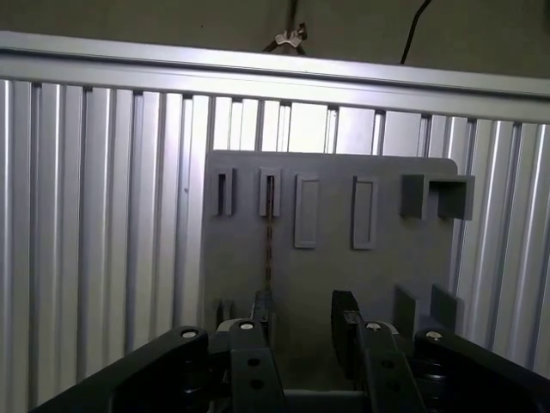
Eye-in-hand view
(1) Who's closer to the camera, the spot at pixel 44,81 or the spot at pixel 501,373?
Solution: spot at pixel 501,373
(2) what depth is the spot at pixel 402,305 at
Answer in cm.
Solution: 27.3
(3) How far is the spot at pixel 488,109 away from the spot at pixel 402,305? Answer in cm.
Solution: 17.9
(4) Distance of the spot at pixel 521,101 from the lens? Answer in cm.
Solution: 28.4
(5) Along the viewing direction, how far away is the spot at pixel 14,358? Answer in cm.
Solution: 28.3
